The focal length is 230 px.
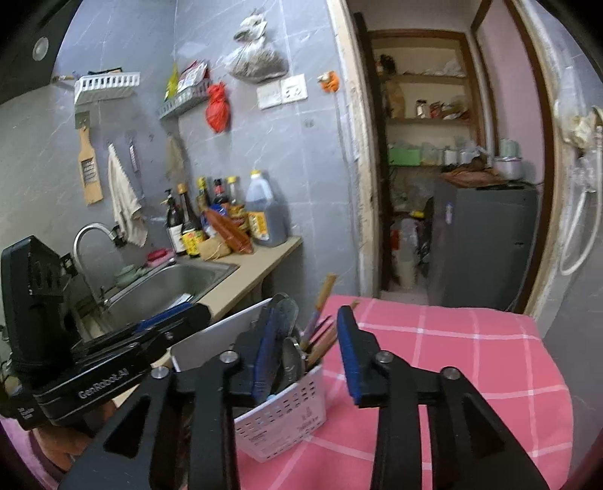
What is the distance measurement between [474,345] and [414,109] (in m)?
1.910

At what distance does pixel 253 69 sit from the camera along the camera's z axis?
20.62 inches

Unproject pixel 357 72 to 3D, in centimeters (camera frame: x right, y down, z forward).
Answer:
(16.0, -53.4, 51.0)

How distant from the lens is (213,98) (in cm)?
64.1

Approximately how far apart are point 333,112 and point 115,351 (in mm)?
711

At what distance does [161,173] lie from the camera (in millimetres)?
799

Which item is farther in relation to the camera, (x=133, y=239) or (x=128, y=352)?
(x=133, y=239)

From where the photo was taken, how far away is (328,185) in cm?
69.6

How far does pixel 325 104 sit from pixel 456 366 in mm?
708

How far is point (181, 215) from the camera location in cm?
76.9

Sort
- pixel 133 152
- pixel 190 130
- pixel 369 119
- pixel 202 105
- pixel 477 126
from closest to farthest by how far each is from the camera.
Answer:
pixel 369 119
pixel 133 152
pixel 202 105
pixel 190 130
pixel 477 126

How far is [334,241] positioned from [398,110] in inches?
58.23

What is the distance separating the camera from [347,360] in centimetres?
8.2

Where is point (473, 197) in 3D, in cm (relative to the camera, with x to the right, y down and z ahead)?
(74.7, -25.1, 79.0)

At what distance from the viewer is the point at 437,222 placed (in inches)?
47.81

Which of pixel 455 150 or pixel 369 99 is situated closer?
pixel 369 99

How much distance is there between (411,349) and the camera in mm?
309

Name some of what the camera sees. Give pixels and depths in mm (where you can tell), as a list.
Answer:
- white perforated utensil holder [286,403]: 172 mm
- pink checked tablecloth [452,362]
- tap [77,247]
